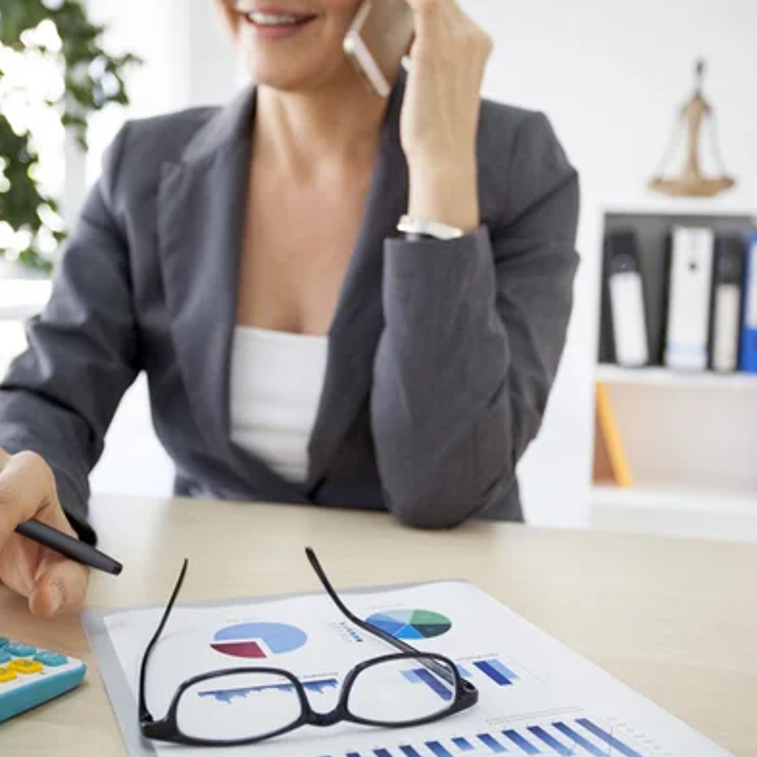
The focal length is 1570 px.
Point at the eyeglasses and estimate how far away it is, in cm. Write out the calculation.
Location: (289, 694)
Endpoints: (139, 706), (469, 683)
Size in the image = √((469 - 139)² + (706 - 683)²) = 331 px
Physical size ≈ 14.7 cm
Distance from the camera = focal length · physical size / size in the image = 1570 · 14.7 / 331 = 69.7 cm
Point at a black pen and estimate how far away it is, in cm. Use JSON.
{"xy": [22, 529], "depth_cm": 80.2}
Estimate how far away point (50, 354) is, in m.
1.080
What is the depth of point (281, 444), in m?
1.165
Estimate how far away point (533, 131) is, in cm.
118.6
